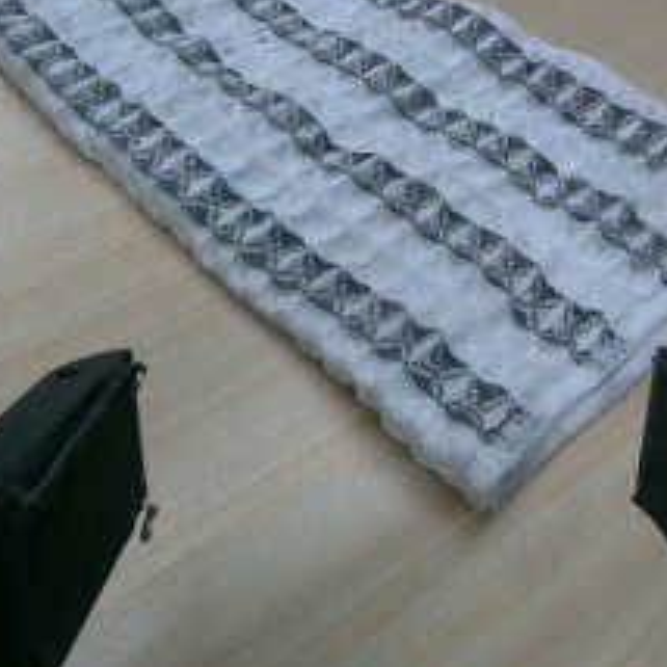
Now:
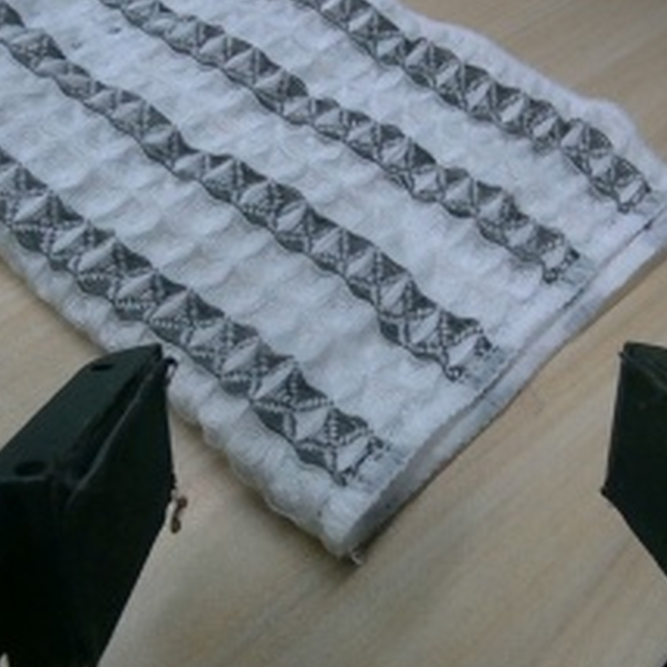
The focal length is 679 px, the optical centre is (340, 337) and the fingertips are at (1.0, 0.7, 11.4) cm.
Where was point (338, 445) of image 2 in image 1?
[480, 410]
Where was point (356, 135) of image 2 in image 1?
[485, 143]
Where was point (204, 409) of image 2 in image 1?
[359, 370]
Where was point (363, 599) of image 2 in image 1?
[498, 551]
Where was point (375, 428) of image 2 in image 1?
[514, 397]
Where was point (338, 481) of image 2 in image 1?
[484, 438]
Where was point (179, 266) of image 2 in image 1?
[329, 246]
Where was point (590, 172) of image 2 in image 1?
out of view
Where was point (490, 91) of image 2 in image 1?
[607, 112]
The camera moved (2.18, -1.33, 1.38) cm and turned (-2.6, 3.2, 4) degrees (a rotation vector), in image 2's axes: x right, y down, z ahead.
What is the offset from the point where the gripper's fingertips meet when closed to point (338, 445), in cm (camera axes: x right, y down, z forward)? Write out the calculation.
Match in image 1: (480, 410)
Lens distortion: small
Without the rotation = (480, 410) rotated by (2.6, -3.2, -4) degrees = (444, 370)
Parallax in x = 444 - 338 = 106 px
Pixels from centre = 444 - 340 = 104 px
Depth = (focal length × move right - pixels from centre × move ahead) / parallax = (679 × 2.18 - 104 × 1.38) / 106 = (1480.22 - 143.52) / 106 = 1336.7 / 106 = 12.6 cm
Right of the camera = (x - centre x) × depth / focal length = (338 - 340) × 12.6 / 679 = 0.0 cm
Down from the camera = (y - centre y) × depth / focal length = (445 - 337) × 12.6 / 679 = 2.0 cm
Offset = (right, down, depth) - fingertips = (0.0, 2.0, 12.6) - (1.0, 0.7, 11.4) = (-1.0, 1.3, 1.2) cm
Would closing now pinch that exact spot? maybe
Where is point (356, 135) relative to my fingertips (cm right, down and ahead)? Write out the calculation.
Match in image 1: (485, 143)
Lens distortion: small
Without the rotation = (485, 143) rotated by (2.6, -3.2, -4) degrees = (433, 103)
Parallax in x = 433 - 356 = 77 px
Pixels from centre = 433 - 340 = 93 px
Depth = (focal length × move right - pixels from centre × move ahead) / parallax = (679 × 2.18 - 93 × 1.38) / 77 = (1480.22 - 128.34) / 77 = 1351.88 / 77 = 17.6 cm
Right of the camera = (x - centre x) × depth / focal length = (356 - 340) × 17.6 / 679 = 0.4 cm
Down from the camera = (y - centre y) × depth / focal length = (135 - 337) × 17.6 / 679 = -5.2 cm
Offset = (right, down, depth) - fingertips = (0.4, -5.2, 17.6) - (1.0, 0.7, 11.4) = (-0.6, -5.9, 6.2) cm
Would closing now pinch that exact spot? no
